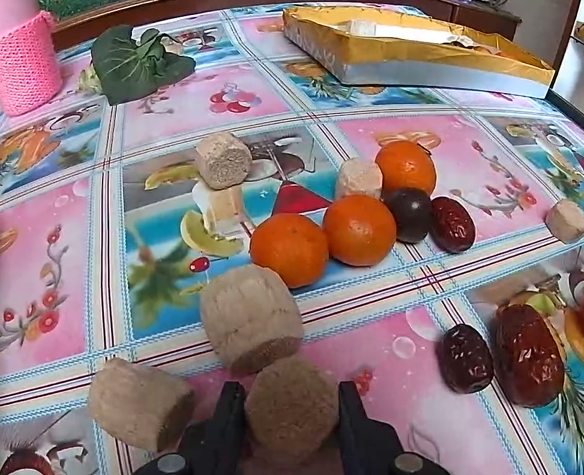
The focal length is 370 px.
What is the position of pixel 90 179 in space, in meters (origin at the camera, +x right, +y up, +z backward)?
(-0.128, 0.042, -0.211)

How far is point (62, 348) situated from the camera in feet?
0.435

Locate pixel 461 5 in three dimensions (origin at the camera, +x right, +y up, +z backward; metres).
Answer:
(0.642, 0.929, -1.117)

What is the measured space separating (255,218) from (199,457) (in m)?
0.128

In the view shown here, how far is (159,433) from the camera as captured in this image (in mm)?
95

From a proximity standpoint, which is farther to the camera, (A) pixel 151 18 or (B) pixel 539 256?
(A) pixel 151 18

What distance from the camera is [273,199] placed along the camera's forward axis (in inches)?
7.74

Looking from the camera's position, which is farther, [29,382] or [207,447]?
[29,382]

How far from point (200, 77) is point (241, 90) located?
0.059m

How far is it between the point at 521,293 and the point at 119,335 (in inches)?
7.47

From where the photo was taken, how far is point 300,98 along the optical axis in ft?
0.929

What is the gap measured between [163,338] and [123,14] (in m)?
1.181

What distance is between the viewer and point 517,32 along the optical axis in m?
1.249

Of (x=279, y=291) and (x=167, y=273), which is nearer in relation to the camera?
(x=279, y=291)

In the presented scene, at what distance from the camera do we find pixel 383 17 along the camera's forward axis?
1.410 ft

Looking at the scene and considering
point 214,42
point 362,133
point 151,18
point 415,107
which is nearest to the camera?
point 362,133

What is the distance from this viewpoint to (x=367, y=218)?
154 mm

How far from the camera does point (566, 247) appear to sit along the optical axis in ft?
0.602

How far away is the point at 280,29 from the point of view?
430 millimetres

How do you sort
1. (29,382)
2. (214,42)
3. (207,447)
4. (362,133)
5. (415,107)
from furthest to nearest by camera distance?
(214,42)
(415,107)
(362,133)
(29,382)
(207,447)

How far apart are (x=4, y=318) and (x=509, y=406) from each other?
0.778 ft

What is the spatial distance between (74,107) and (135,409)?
319 mm

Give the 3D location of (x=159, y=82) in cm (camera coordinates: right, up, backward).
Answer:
(-12.2, 15.0, -31.1)
